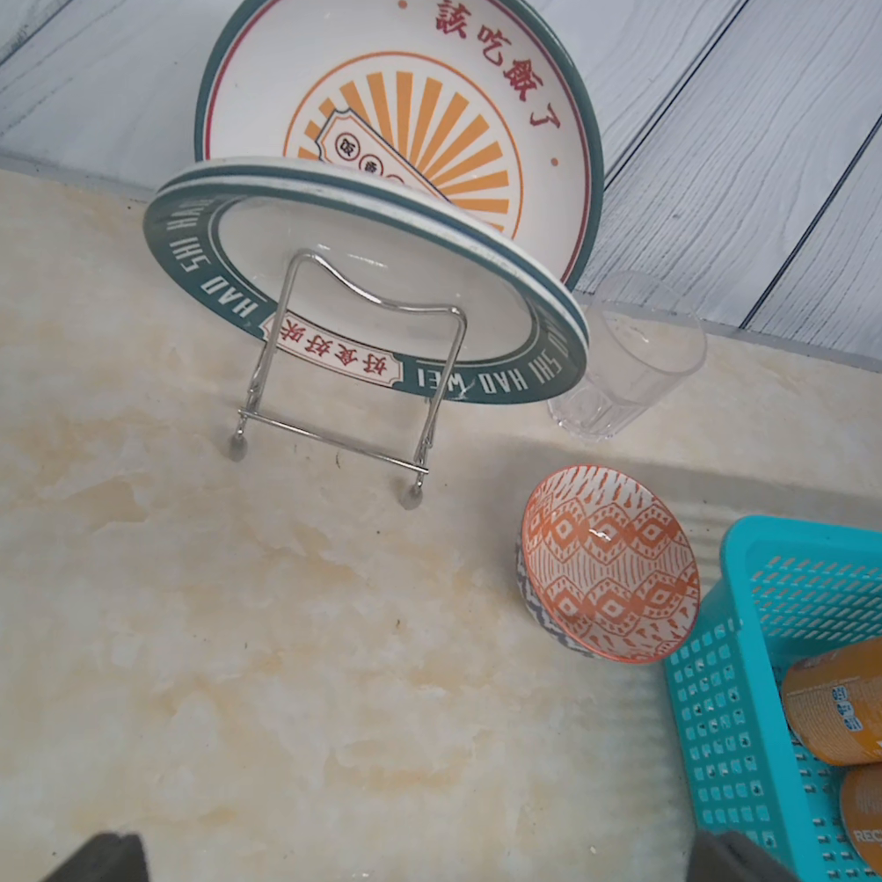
The orange-patterned bowl is approximately 10.6 cm in width.
The straight-line distance between the turquoise basket at column 816, row 586 and the orange-patterned bowl at column 605, row 561 is 12.1 cm.
